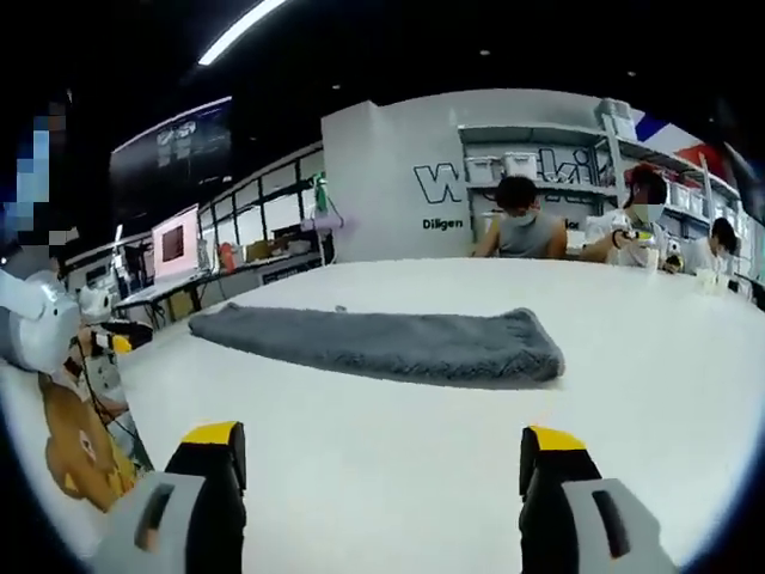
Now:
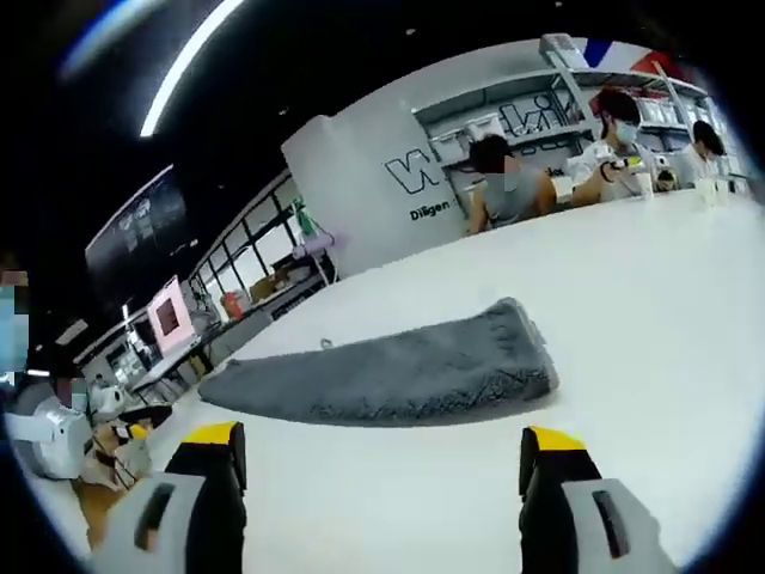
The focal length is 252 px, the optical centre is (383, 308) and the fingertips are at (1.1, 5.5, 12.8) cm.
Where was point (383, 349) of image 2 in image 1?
[407, 323]
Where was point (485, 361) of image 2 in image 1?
[508, 346]
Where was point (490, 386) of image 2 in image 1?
[516, 360]
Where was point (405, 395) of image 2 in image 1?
[439, 358]
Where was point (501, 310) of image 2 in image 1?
[517, 315]
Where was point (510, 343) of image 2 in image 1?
[526, 339]
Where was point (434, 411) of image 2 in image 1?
[465, 375]
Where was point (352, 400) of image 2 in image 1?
[381, 355]
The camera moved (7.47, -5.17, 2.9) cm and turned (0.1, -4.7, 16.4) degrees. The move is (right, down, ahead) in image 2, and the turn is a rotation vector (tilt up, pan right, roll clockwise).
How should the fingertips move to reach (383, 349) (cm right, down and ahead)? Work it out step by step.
Match in image 1: (407, 323)
Lens distortion: small
Corrected for the turn = (407, 323) rotated by (-0.1, 4.7, -16.4) degrees = (431, 313)
Shift in x = 431 - 383 = 48 px
Pixels from centre = 431 - 383 = 48 px
Depth = (focal length * move right - pixels from centre * move ahead) / shift = (252 * 7.47 - 48 * 2.9) / 48 = (1882.44 - 139.2) / 48 = 1743.24 / 48 = 36.3 cm
Right of the camera = (x - centre x) * depth / focal length = (383 - 383) * 36.3 / 252 = 0.0 cm
Down from the camera = (y - centre y) * depth / focal length = (349 - 308) * 36.3 / 252 = 5.9 cm
From the fingertips = (right, down, depth) - fingertips = (0.0, 5.9, 36.3) - (1.1, 5.5, 12.8) = (-1.1, 0.4, 23.5) cm
Would the fingertips close on that exact spot? no
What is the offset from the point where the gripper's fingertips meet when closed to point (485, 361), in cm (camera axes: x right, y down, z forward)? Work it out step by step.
Match in image 1: (508, 346)
Lens distortion: too large to triangulate
Depth ≈ 22.9 cm
Right of the camera ≈ 10.0 cm
Down from the camera ≈ 5.3 cm
From the fingertips = (right, down, depth) - fingertips = (10.0, 5.3, 22.9) - (1.1, 5.5, 12.8) = (8.9, -0.2, 10.1) cm
Would the fingertips close on that exact spot? no
